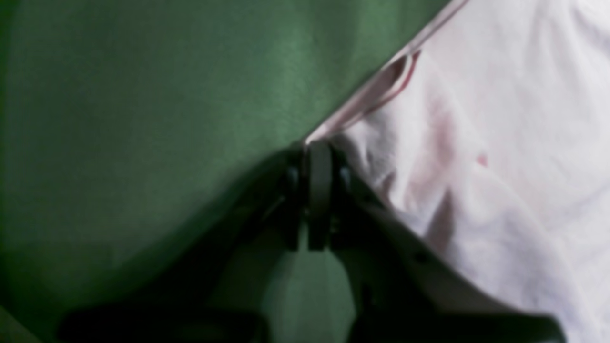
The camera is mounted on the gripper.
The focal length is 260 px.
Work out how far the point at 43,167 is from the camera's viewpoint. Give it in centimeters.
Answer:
10 cm
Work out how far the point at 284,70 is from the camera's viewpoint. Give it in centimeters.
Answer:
11 cm
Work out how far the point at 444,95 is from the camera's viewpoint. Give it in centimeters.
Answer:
13 cm
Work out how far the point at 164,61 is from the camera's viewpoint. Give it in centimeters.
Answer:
10 cm
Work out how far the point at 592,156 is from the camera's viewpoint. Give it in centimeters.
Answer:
16 cm
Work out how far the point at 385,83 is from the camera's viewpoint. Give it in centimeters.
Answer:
12 cm
